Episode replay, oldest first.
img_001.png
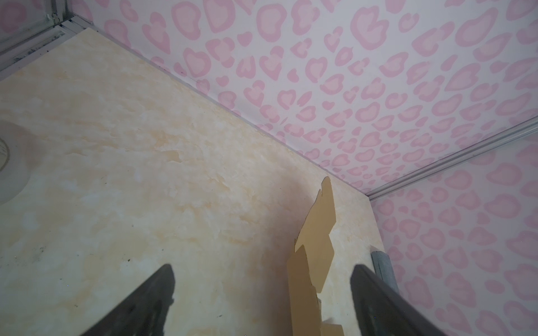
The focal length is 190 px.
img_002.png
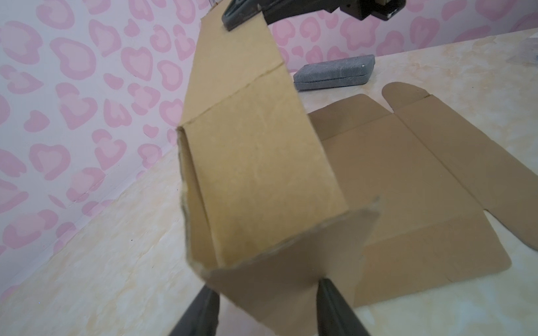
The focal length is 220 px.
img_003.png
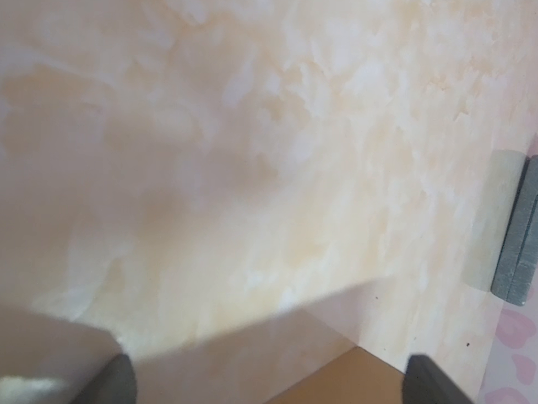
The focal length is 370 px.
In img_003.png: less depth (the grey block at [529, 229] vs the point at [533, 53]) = The point at [533, 53].
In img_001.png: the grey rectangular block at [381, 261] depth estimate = 25.2 inches.
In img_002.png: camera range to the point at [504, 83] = 11.4 inches.
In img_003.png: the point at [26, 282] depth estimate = 3.1 inches.
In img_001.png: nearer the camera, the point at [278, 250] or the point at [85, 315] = The point at [85, 315].
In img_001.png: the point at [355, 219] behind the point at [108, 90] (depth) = 13.4 inches.
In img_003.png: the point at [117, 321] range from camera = 3.8 inches.
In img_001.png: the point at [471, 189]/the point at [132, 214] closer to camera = The point at [132, 214].
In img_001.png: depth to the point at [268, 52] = 19.1 inches.
